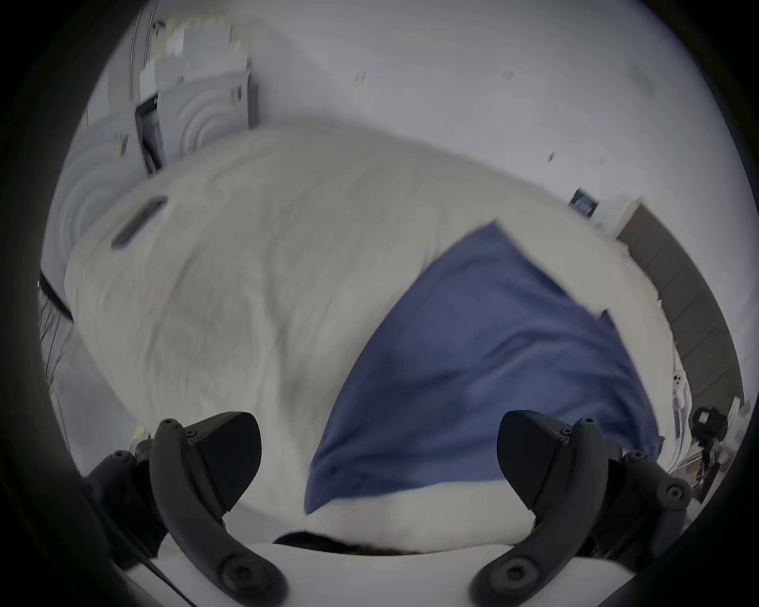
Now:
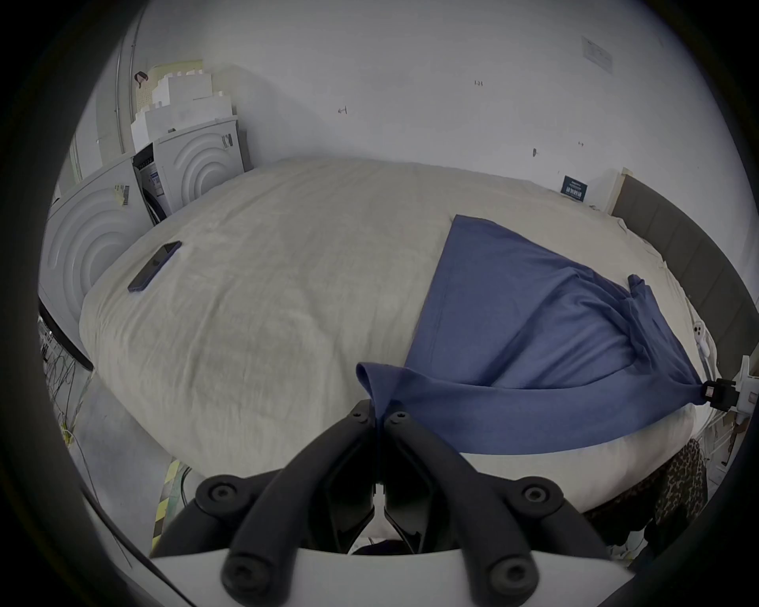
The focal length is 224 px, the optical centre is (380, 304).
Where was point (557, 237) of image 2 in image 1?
[554, 252]
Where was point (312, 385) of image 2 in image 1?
[252, 370]
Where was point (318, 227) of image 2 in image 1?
[299, 200]
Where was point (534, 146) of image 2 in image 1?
[553, 152]
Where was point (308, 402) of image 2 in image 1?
[246, 387]
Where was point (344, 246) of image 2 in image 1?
[319, 225]
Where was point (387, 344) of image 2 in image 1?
[333, 341]
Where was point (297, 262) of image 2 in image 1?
[267, 236]
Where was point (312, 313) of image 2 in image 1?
[267, 295]
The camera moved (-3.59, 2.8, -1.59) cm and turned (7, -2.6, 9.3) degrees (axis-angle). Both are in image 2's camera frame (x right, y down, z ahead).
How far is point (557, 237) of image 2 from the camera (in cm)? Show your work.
Match in image 1: (554, 252)
Lens distortion: too large to triangulate
Depth by eye: about 43.0 cm
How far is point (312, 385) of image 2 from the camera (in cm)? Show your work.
Match in image 1: (252, 370)
Lens distortion: too large to triangulate
Depth by eye: about 19.7 cm
